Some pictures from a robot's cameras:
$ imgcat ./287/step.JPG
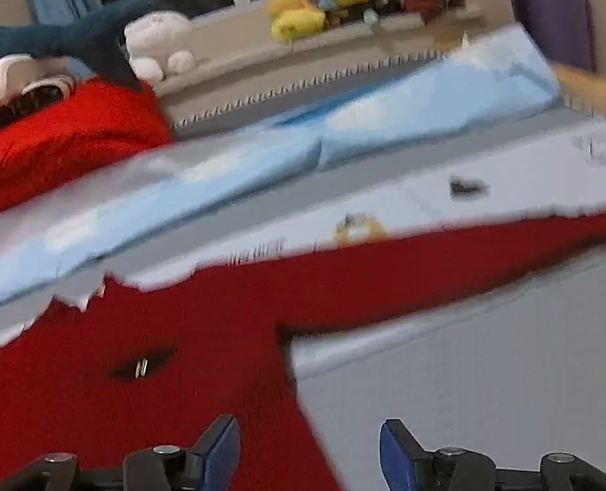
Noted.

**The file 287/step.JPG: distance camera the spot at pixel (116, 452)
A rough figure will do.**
Approximately 398 mm

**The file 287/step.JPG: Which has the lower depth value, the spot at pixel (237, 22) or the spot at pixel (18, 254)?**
The spot at pixel (18, 254)

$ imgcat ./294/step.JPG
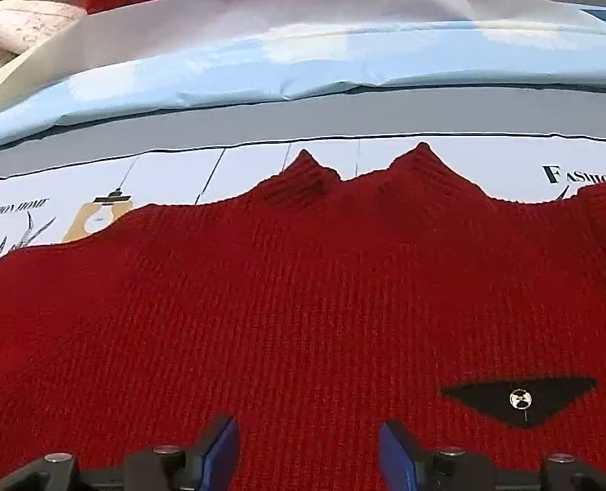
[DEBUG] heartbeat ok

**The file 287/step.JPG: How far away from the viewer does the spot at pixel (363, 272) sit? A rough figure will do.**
Approximately 531 mm

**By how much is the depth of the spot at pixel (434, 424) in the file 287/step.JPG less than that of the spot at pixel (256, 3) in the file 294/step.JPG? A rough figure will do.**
312 mm

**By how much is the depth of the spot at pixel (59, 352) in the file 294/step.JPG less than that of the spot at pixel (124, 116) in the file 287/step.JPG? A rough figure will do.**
649 mm

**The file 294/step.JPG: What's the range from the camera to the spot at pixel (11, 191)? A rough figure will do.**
Approximately 536 mm

